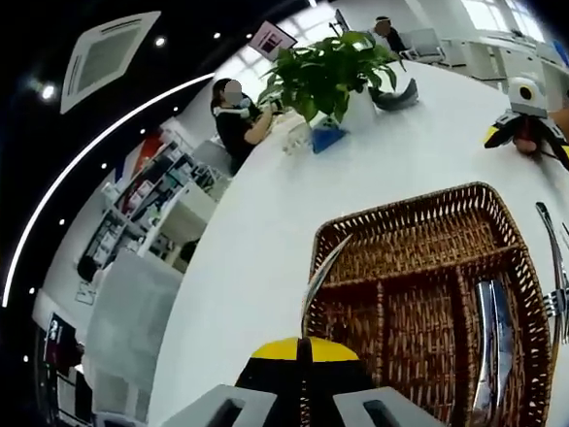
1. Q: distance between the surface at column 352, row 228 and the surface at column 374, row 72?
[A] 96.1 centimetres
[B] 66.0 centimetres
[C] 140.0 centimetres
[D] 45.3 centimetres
[D]
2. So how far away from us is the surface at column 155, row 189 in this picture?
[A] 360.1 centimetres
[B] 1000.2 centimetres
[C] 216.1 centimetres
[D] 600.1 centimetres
[A]
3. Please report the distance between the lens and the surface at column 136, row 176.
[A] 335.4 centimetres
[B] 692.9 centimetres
[A]
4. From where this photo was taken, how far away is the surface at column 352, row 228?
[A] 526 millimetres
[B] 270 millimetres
[B]
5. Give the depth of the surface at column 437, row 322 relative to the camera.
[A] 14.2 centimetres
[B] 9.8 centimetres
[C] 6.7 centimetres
[A]
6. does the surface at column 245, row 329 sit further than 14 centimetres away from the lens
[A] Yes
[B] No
[A]
